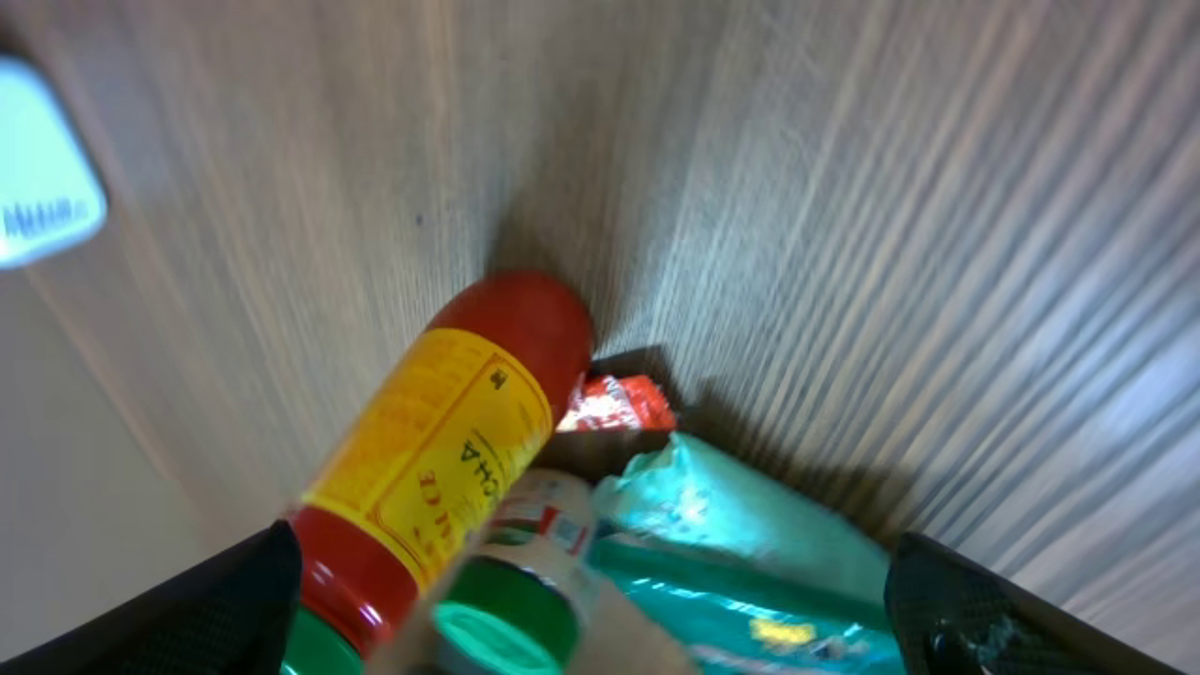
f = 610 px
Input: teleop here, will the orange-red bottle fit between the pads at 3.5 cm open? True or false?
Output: false
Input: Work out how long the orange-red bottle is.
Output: Around 13.4 cm long.
